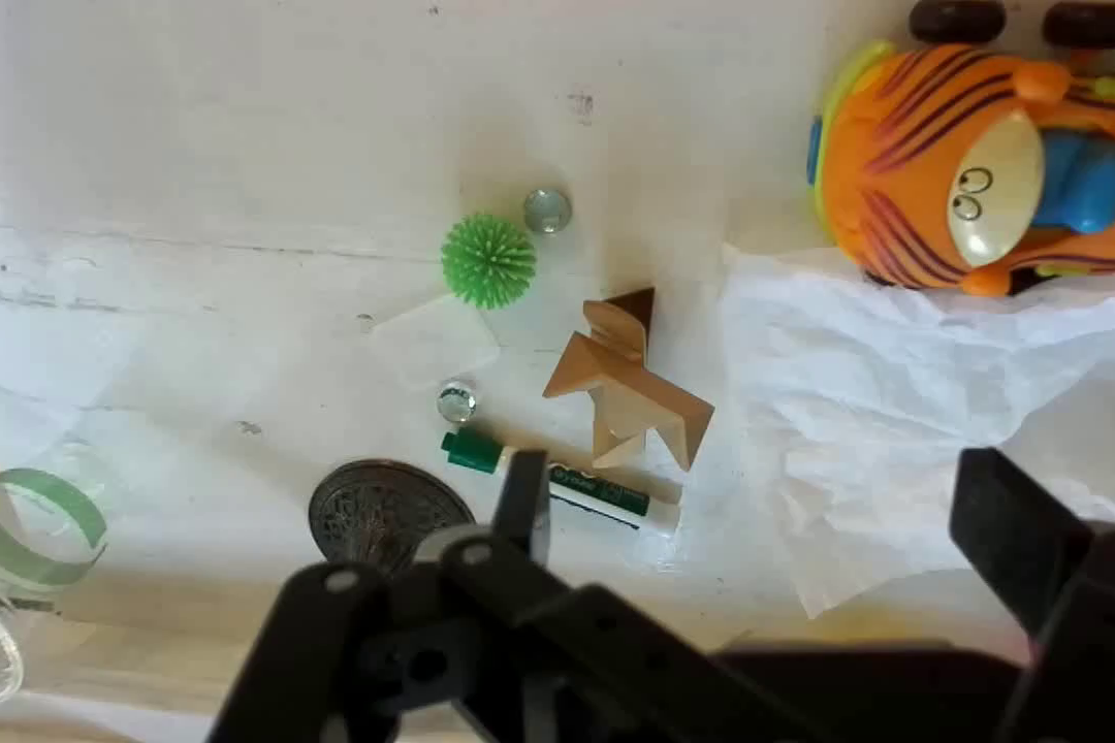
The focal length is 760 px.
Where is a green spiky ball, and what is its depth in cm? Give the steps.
Position in the image: (486, 246)
Edge pixels: (444, 242), (530, 280)
Span in the image = sqrt((530 - 444)^2 + (280 - 242)^2) = 94 px
Real span ≈ 3.7 cm
Depth = focal length * real span / span in the image = 760 * 3.7 / 94 = 29.9 cm
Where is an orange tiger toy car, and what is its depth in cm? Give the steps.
Position in the image: (1005, 163)
Edge pixels: (1021, 270), (1031, 61)
Span in the image = sqrt((1031 - 1021)^2 + (270 - 61)^2) = 209 px
Real span ≈ 6.5 cm
Depth = focal length * real span / span in the image = 760 * 6.5 / 209 = 23.6 cm
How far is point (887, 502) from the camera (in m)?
0.353
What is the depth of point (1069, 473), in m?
0.316
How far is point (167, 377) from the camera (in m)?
0.379
